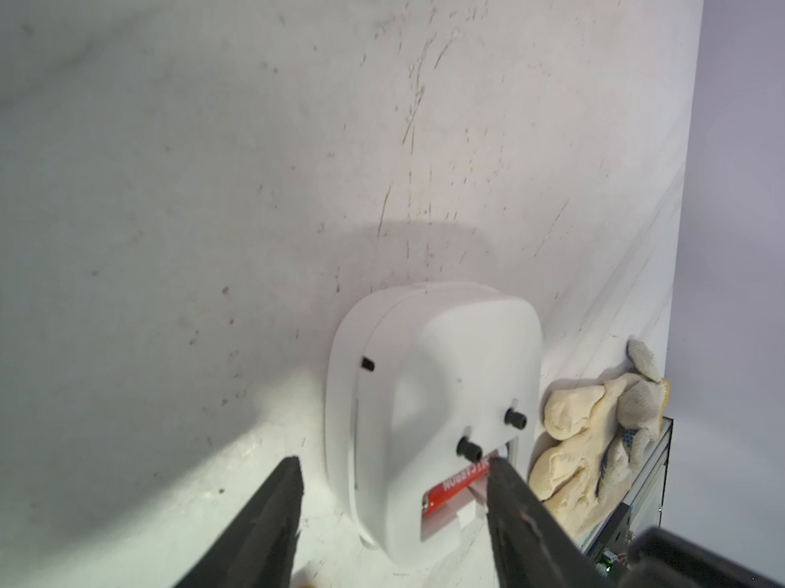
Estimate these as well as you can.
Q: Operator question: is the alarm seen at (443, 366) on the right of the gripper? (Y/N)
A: Y.
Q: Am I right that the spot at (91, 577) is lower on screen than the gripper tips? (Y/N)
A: Y.
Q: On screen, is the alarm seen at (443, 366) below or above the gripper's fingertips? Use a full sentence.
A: The alarm seen at (443, 366) appears above the gripper's fingertips in the picture.
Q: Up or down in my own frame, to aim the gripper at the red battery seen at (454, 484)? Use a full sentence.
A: In the gripper frame, pointing straight at the red battery seen at (454, 484) requires the gripper to move down.
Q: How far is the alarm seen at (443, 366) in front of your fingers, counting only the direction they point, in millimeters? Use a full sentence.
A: The remaining forward travel before the fingers are even with the alarm seen at (443, 366) is 22 millimeters.
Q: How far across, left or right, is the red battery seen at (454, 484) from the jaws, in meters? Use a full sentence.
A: Measured left/right from the fingertips, the red battery seen at (454, 484) sits 0.020 meters right.
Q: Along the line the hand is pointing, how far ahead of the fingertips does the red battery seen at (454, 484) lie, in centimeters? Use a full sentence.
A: The red battery seen at (454, 484) lies ahead of the gripper tips, along the gripper axis, by 1.6 centimeters.
